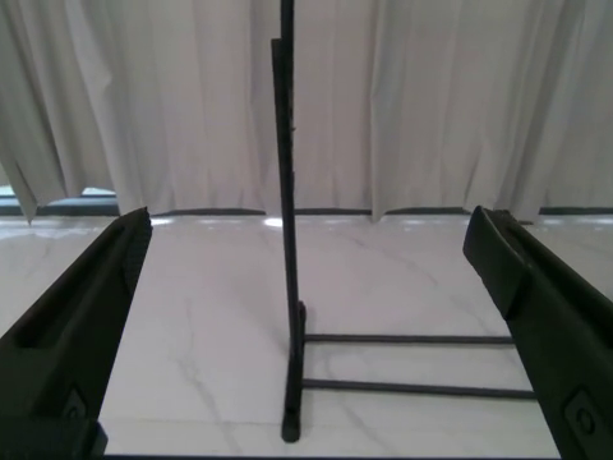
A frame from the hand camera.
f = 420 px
How much distance separates the camera from the point at (381, 219)? [m] Format: JSON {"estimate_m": 1.61}
How far back from the point at (539, 44) is the point at (554, 168) along the optical axis? [m] Format: JSON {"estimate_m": 0.22}
Can you tell me which is farther away, the point at (138, 22) or the point at (386, 429)? Format: JSON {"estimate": "point at (138, 22)"}
How far away from the viewer does the point at (575, 60) sit? [m] Format: JSON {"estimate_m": 1.28}
What's the depth to the point at (465, 65)? [m] Format: JSON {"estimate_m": 1.40}
